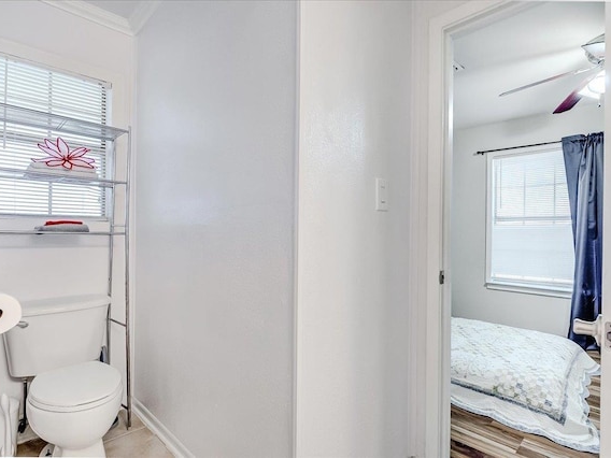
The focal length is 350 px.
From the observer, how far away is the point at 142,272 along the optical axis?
2.12 m

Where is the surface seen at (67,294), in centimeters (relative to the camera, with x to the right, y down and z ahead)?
(-136, 37, 198)

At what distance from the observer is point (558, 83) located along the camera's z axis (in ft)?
9.87

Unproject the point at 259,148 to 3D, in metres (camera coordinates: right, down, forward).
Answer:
(-0.17, -0.30, 1.32)

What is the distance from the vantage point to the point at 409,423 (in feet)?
5.35

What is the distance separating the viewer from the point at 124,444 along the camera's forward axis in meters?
1.84

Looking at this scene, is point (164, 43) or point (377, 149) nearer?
point (377, 149)

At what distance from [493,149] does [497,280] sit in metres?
1.54

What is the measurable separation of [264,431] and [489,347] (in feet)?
7.65

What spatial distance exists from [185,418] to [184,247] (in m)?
0.83

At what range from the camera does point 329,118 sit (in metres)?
1.26

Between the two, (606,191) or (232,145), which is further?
(232,145)

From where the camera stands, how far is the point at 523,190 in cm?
407

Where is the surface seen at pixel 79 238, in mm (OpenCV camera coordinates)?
(-1332, 53, 2039)

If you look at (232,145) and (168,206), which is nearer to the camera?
(232,145)

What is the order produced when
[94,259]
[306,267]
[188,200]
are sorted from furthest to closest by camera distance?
1. [94,259]
2. [188,200]
3. [306,267]

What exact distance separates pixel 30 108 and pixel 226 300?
5.26 ft

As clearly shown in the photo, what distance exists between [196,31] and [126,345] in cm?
175

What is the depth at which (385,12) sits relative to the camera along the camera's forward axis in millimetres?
1517

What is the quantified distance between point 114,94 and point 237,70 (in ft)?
3.96

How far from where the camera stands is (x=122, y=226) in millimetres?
2181

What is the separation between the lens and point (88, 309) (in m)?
1.91

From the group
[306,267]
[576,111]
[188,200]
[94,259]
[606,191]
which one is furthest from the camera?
[576,111]
